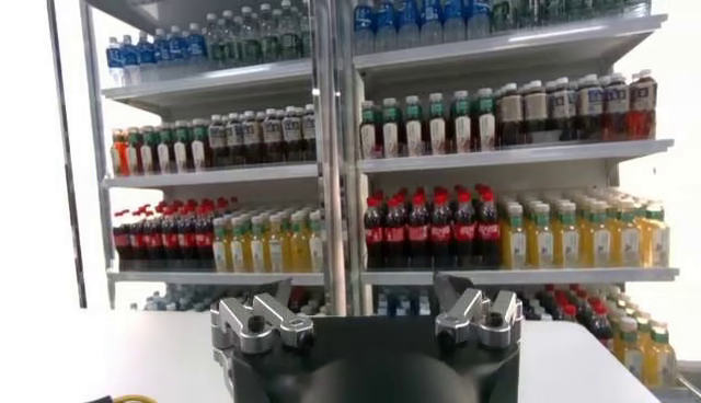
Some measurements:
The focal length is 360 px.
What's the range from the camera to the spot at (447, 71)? Estimated at 1.27 metres.
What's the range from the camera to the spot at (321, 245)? Estimated at 1.20 metres.
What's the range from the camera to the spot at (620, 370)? Estimated at 0.44 metres.
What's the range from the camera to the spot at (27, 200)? Estimated at 2.25 metres.
